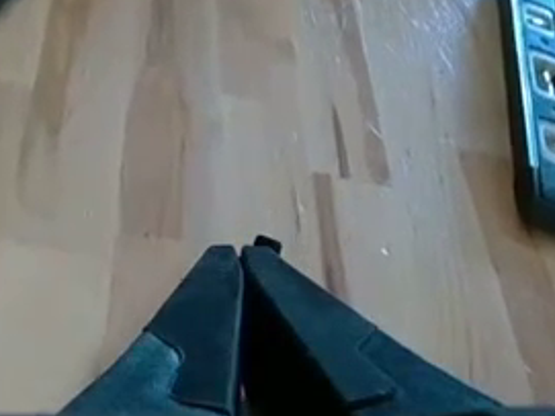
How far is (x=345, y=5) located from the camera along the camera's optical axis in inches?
16.10

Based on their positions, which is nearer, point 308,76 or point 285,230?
point 285,230

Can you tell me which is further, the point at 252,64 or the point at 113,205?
the point at 252,64

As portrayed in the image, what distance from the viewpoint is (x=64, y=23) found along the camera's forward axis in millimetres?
317

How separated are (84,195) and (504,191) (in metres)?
0.22

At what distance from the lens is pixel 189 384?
0.06 m

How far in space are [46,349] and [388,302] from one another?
0.472ft

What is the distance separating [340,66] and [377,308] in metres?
0.15

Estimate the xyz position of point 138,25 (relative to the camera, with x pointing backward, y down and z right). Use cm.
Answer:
(-33.5, -9.5, -7.3)

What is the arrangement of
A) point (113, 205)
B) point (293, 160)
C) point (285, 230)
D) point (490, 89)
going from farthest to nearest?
point (490, 89), point (293, 160), point (285, 230), point (113, 205)

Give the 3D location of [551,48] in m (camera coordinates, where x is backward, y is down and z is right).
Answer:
(-0.433, -0.100, 0.168)

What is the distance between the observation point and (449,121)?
37.9 cm

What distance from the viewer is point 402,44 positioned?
0.41 metres

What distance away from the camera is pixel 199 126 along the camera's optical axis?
311 mm

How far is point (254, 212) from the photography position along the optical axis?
0.29 metres

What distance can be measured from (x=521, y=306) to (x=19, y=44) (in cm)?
26.2

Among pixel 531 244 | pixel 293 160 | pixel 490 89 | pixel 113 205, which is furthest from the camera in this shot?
pixel 490 89

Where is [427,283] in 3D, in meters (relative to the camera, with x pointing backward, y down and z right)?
(-0.309, 0.033, 0.064)

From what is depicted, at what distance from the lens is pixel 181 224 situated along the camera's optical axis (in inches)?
10.92

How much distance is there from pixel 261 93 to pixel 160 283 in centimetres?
12.5

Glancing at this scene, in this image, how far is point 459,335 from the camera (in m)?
0.30

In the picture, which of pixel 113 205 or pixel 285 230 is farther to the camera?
pixel 285 230

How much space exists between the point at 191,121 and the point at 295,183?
57 mm
